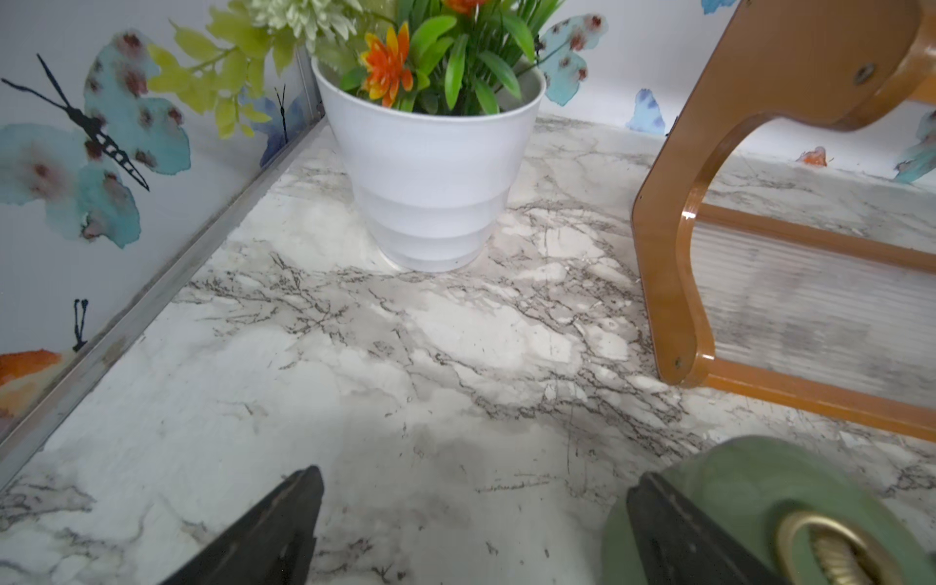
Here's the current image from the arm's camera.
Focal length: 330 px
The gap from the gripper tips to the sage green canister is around 0.093 m.
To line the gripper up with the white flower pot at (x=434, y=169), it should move 0.020 m left and 0.067 m up.
